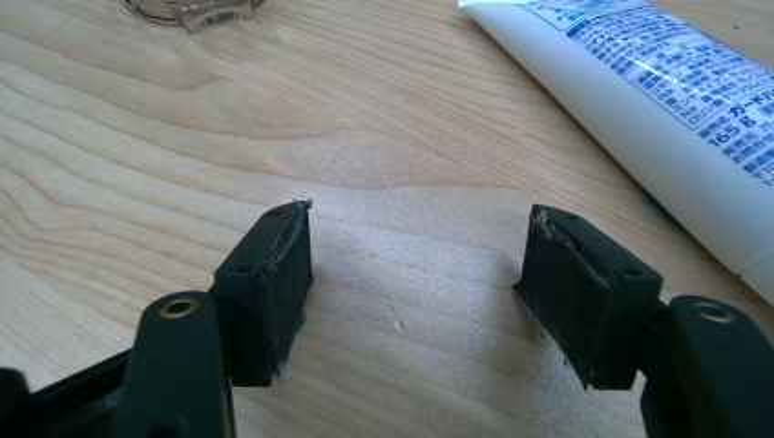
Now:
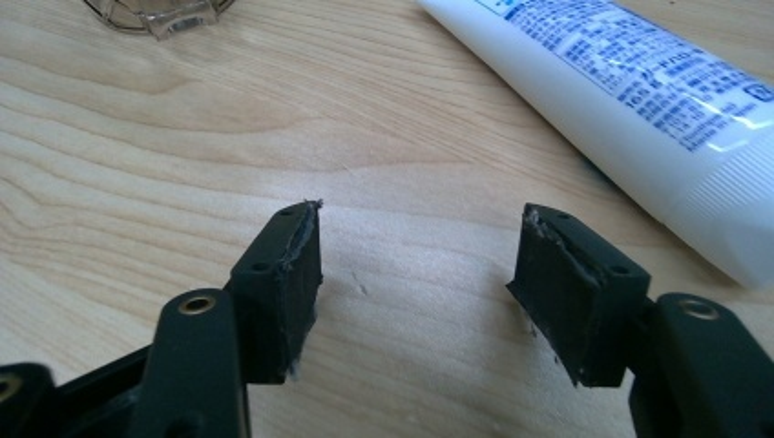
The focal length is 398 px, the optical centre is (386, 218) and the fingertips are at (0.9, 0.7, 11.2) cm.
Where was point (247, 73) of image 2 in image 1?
[281, 75]
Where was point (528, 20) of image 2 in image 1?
[594, 39]
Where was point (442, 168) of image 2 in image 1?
[489, 194]
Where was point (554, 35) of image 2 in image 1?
[624, 58]
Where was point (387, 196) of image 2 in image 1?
[430, 220]
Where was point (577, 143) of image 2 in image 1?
[641, 177]
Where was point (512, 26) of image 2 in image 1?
[575, 44]
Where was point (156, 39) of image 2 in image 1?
[186, 31]
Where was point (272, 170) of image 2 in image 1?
[305, 183]
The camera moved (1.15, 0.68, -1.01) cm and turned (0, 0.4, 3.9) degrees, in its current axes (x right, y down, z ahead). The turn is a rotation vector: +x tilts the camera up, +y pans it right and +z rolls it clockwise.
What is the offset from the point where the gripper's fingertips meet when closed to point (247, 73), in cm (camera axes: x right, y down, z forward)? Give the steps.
Same point in image 1: (281, 75)
Lens distortion: small
Without the rotation = (281, 75) rotated by (0, -0.4, -3.9) degrees = (269, 82)
Parallax in x = 269 - 247 = 22 px
Pixels from centre = 269 - 386 = -117 px
Depth = (focal length · move right - pixels from centre · move ahead) / parallax = (398 · 1.15 - (-117) · (-1.01)) / 22 = (457.7 - 118.17) / 22 = 339.53 / 22 = 15.4 cm
Right of the camera = (x - centre x) · depth / focal length = (247 - 386) · 15.4 / 398 = -5.4 cm
Down from the camera = (y - centre y) · depth / focal length = (73 - 218) · 15.4 / 398 = -5.6 cm
Offset = (right, down, depth) - fingertips = (-5.4, -5.6, 15.4) - (0.9, 0.7, 11.2) = (-6.3, -6.3, 4.2) cm
If I closed now, would that point be between the fingertips? no
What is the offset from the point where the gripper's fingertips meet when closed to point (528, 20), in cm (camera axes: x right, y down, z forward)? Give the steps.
Same point in image 1: (594, 39)
Lens distortion: small
Without the rotation = (594, 39) rotated by (0, -0.4, -3.9) degrees = (578, 26)
Parallax in x = 578 - 528 = 50 px
Pixels from centre = 578 - 386 = 192 px
Depth = (focal length · move right - pixels from centre · move ahead) / parallax = (398 · 1.15 - 192 · (-1.01)) / 50 = (457.7 - (-193.92)) / 50 = 651.62 / 50 = 13.0 cm
Right of the camera = (x - centre x) · depth / focal length = (528 - 386) · 13.0 / 398 = 4.6 cm
Down from the camera = (y - centre y) · depth / focal length = (20 - 218) · 13.0 / 398 = -6.5 cm
Offset = (right, down, depth) - fingertips = (4.6, -6.5, 13.0) - (0.9, 0.7, 11.2) = (3.7, -7.2, 1.8) cm
If I closed now, would that point be between the fingertips? no
